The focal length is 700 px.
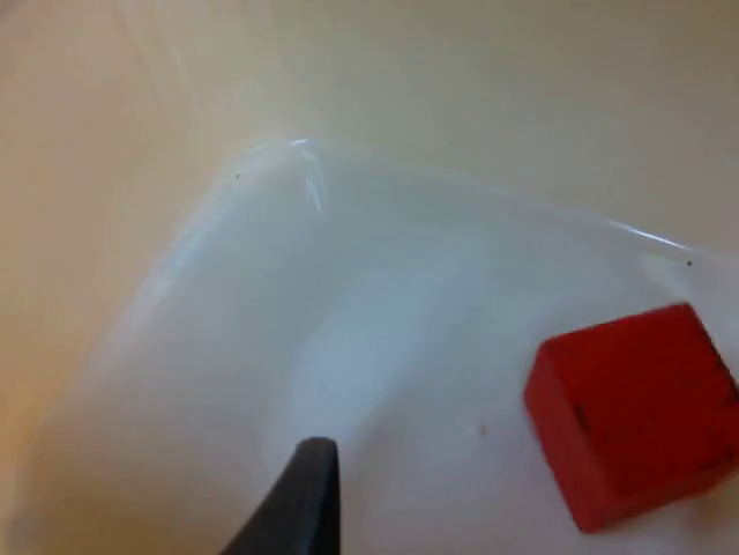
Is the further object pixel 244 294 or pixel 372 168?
pixel 372 168

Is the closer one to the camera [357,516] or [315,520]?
[315,520]

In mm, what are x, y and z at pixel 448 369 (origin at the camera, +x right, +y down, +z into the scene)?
(31, 27, 269)

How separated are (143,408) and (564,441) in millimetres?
154

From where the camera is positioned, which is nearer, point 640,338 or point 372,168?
point 640,338

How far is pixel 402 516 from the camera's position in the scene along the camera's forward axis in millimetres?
241

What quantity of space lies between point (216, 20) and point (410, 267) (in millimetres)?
121

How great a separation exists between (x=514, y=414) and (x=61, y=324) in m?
0.166

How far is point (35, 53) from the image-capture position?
0.211 meters

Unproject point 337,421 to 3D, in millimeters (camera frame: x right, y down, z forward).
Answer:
(-11, 46, 261)

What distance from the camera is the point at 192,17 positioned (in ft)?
0.843

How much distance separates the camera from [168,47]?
0.258 metres

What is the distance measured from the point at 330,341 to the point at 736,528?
153 mm

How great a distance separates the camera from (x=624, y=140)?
0.257 metres

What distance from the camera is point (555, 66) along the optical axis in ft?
0.795

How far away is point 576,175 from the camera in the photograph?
0.281m

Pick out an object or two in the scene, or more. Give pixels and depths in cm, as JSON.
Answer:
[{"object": "red block", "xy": [632, 409], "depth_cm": 19.8}]

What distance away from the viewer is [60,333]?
0.254 meters
